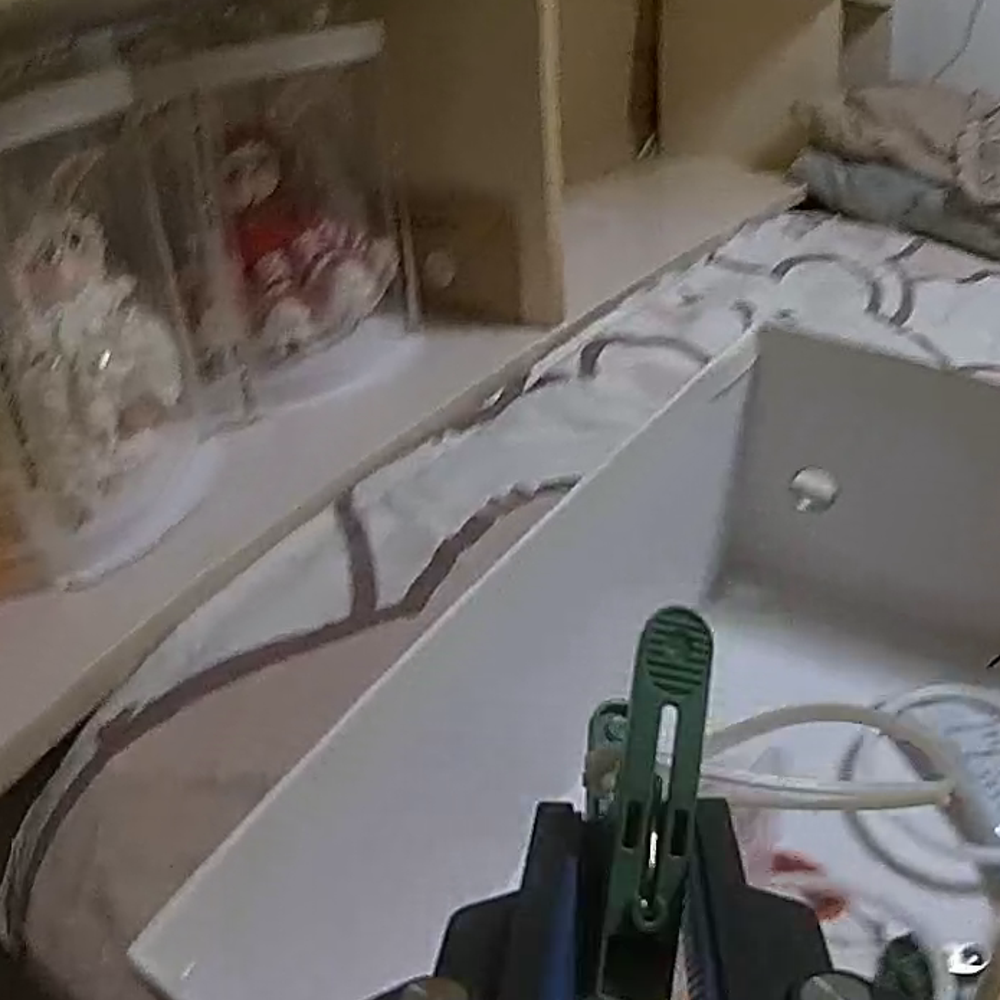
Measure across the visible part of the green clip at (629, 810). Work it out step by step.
Real size ≈ 1.4 cm
Edge pixels: (587, 806), (694, 817)
Size in pixels = √((694 − 587)² + (817 − 806)²) = 108 px
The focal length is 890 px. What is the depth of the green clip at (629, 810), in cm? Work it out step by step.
Distance from the camera = focal length × real size ÷ size in pixels = 890 × 1.4 ÷ 108 = 11.5 cm
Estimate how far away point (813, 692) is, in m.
0.33
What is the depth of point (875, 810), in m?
0.29
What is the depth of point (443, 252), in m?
0.54
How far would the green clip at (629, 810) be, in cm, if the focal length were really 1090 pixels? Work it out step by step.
Distance from the camera = focal length × real size ÷ size in pixels = 1090 × 1.4 ÷ 108 = 14.1 cm
